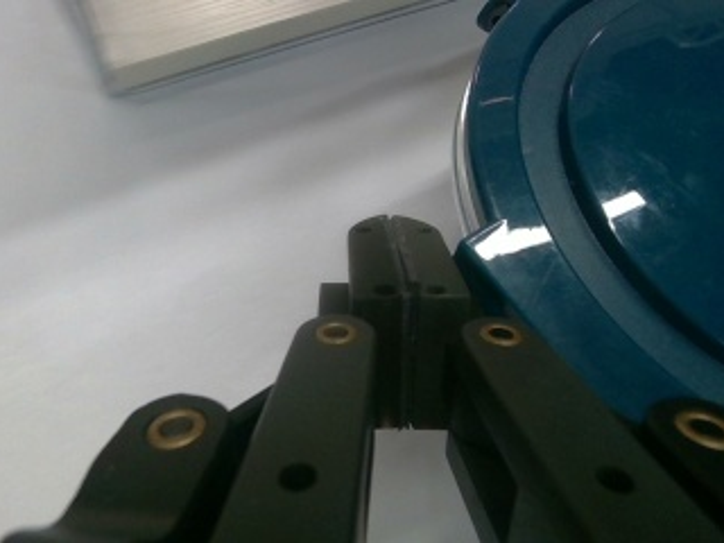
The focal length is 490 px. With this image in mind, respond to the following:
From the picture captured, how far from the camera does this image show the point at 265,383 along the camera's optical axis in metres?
0.137

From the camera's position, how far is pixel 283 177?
0.170m

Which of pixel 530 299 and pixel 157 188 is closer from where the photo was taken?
pixel 530 299

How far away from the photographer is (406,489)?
126 mm

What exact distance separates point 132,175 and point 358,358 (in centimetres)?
13.2

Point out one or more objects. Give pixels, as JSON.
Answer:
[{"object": "blue lid", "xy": [691, 204]}]

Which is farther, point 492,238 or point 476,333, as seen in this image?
point 492,238

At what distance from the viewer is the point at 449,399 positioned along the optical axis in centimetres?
8.3

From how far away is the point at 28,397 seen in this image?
5.21 inches

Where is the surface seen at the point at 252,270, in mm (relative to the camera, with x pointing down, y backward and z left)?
(0, -153, 34)

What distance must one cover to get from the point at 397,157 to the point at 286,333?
0.250ft

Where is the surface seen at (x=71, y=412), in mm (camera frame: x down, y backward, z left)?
(38, -130, 79)

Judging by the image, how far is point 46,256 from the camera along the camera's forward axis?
152 millimetres

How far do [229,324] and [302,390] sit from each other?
85 mm

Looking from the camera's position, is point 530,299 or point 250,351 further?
point 250,351

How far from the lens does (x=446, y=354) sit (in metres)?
0.082

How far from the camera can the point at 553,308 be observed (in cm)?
9.1

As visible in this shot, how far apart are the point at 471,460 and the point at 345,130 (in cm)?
13.6
